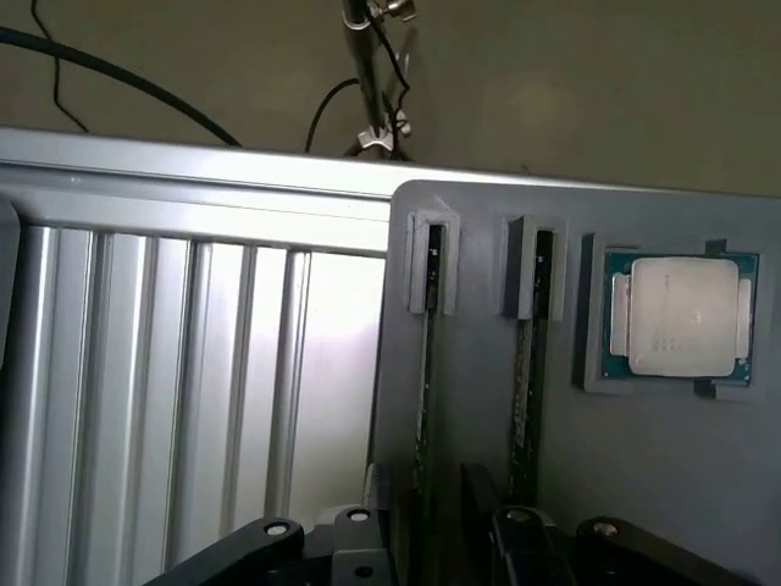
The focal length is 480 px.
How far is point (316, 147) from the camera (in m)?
1.039
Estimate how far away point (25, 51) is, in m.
1.050
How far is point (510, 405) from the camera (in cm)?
18.2
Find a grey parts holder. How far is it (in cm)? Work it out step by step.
Location: (663, 457)
Endpoints: (575, 522), (597, 189)
Size in pixels = sqrt((597 - 575)**2 + (522 - 189)**2) = 334 px
Actual size ~ 12.8 cm
Depth = focal length * actual size / size in pixels = 480 * 12.8 / 334 = 18.4 cm
